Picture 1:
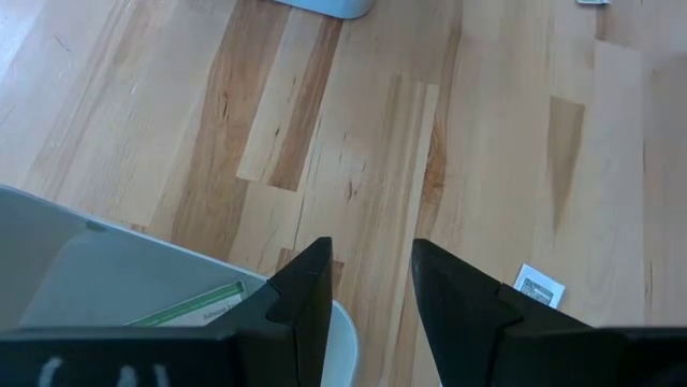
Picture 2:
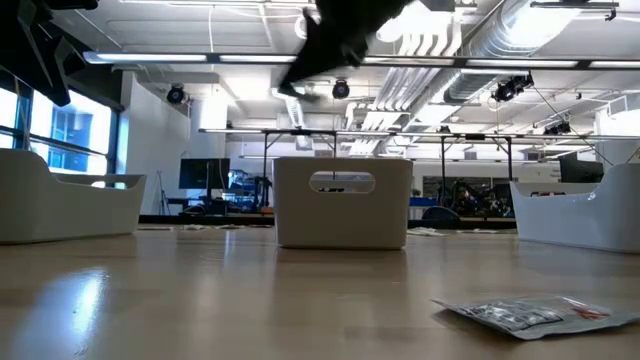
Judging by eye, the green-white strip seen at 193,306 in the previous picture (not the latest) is 215 millimetres from the camera.
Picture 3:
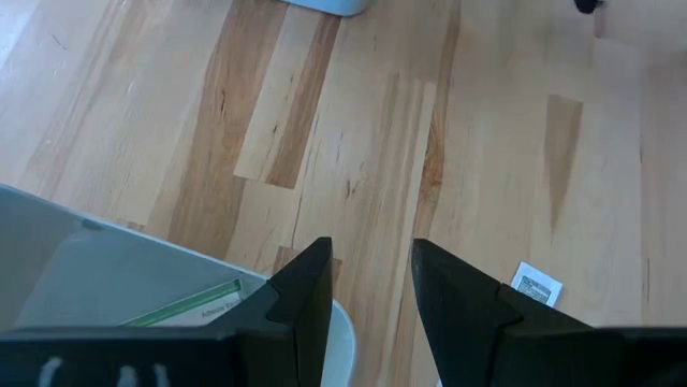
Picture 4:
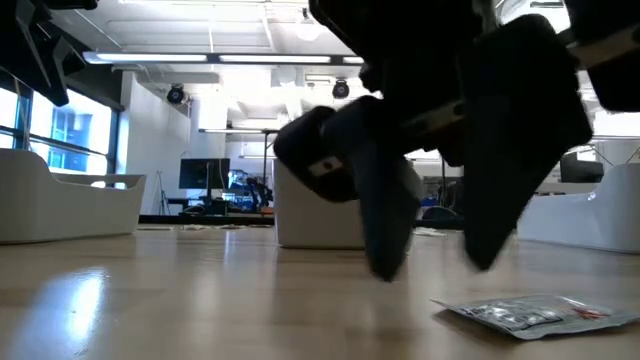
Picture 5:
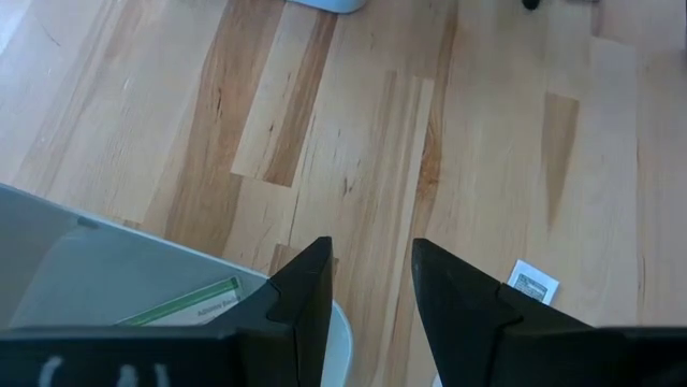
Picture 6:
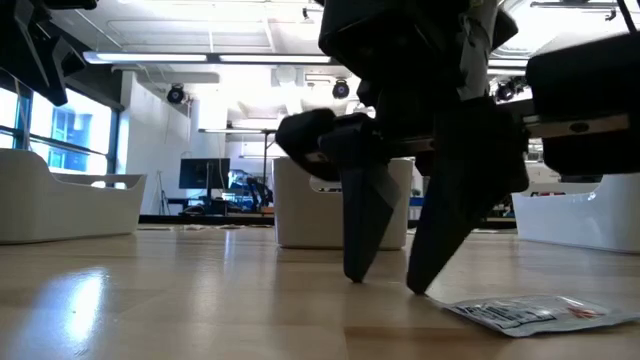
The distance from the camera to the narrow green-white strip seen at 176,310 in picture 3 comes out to 214 millimetres.
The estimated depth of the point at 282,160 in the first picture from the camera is 249 millimetres.
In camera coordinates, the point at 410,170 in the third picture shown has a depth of 257 millimetres.
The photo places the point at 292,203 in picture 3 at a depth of 242 millimetres.
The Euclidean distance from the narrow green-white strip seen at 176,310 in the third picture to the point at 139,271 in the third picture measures 34 millimetres.
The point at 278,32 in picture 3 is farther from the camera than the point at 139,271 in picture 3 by 57 millimetres.
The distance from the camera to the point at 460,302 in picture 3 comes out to 73 millimetres.
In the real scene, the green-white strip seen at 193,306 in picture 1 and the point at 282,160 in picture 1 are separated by 111 millimetres, point to point.
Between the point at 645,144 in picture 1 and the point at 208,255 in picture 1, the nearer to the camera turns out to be the point at 208,255 in picture 1.
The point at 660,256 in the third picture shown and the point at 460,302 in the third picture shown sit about 285 millimetres from each other.
